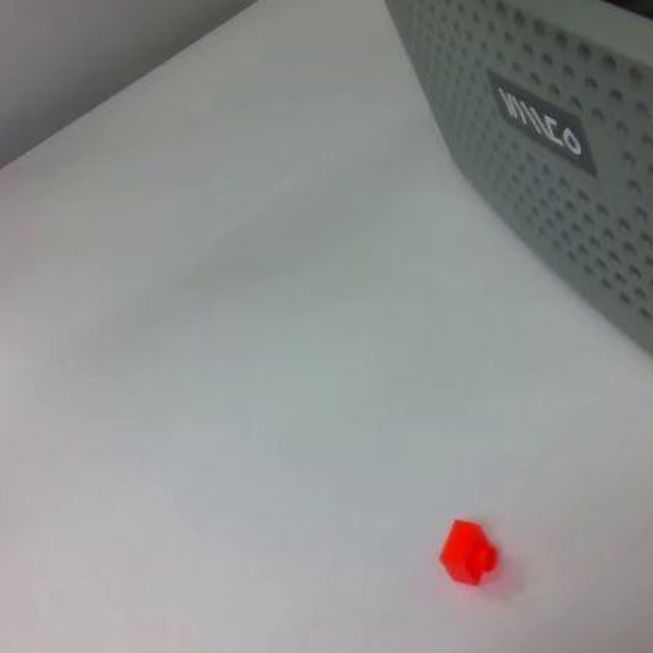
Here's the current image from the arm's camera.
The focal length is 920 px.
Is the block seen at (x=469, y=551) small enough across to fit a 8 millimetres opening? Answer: No.
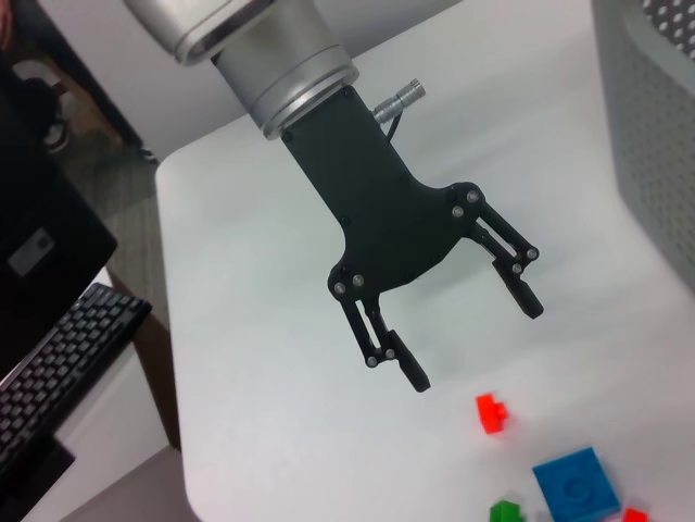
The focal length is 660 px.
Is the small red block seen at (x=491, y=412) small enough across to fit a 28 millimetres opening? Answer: Yes.
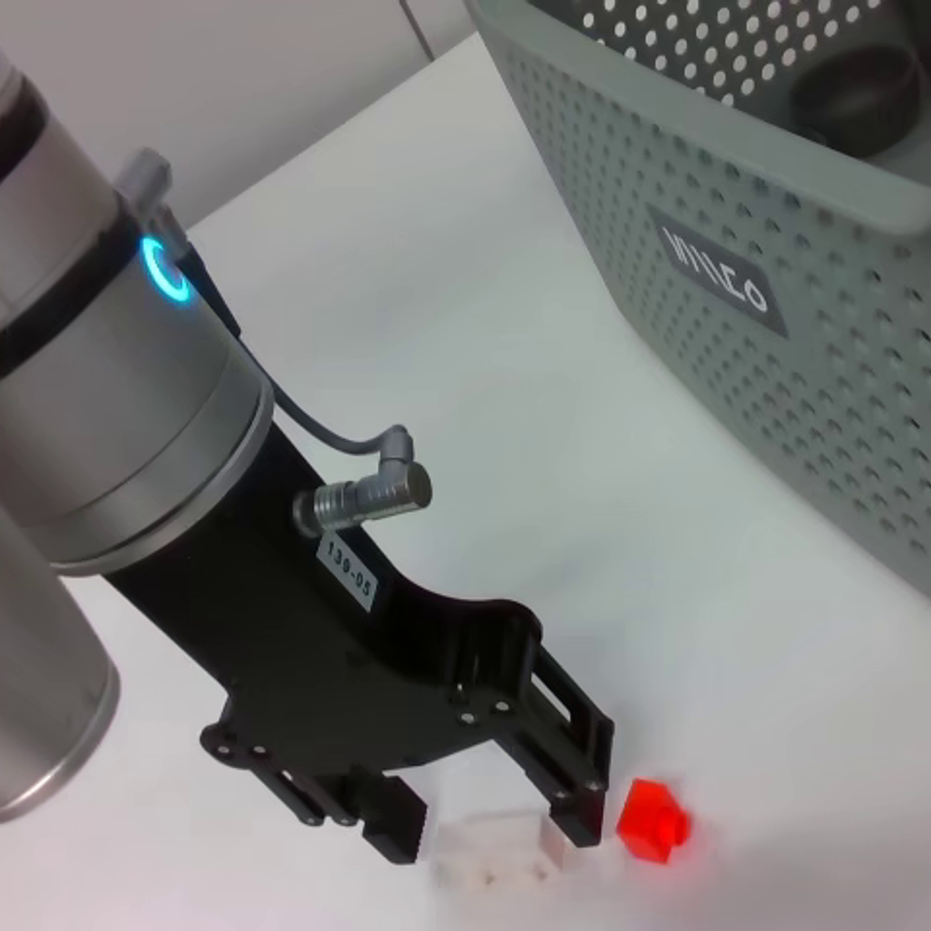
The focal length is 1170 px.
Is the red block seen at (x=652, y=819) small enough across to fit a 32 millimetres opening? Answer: Yes.
